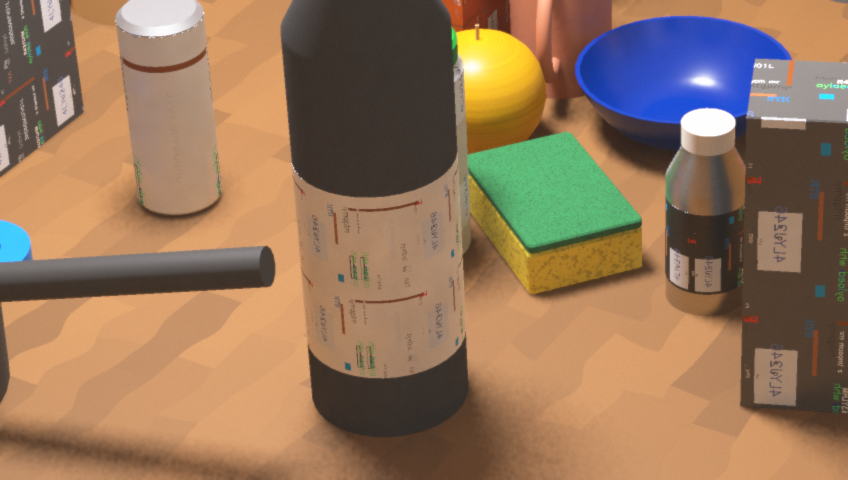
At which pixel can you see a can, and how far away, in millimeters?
[169,105], 1611 millimeters

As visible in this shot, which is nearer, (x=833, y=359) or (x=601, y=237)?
(x=833, y=359)

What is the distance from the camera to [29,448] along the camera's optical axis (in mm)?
1468

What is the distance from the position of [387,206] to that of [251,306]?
0.22 m

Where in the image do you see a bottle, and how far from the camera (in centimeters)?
(705, 217), 150.6 centimeters

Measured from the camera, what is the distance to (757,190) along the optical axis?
1391mm

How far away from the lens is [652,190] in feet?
5.45

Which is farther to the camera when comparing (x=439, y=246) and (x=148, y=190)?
(x=148, y=190)

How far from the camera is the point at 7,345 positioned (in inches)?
61.09

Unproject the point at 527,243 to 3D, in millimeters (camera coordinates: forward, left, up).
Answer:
(1552, -60, -2)

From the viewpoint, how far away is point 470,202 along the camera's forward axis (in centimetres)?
163.9

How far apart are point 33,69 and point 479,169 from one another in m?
0.30

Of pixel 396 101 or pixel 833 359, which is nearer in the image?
pixel 396 101

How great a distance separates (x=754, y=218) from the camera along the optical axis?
1.40 metres

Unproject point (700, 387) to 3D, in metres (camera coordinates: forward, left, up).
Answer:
(1.486, -0.154, -0.082)

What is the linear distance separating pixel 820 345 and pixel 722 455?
3.12 inches

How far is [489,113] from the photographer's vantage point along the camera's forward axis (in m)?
1.65

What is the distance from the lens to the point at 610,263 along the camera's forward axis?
1.58 m

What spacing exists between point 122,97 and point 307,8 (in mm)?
465
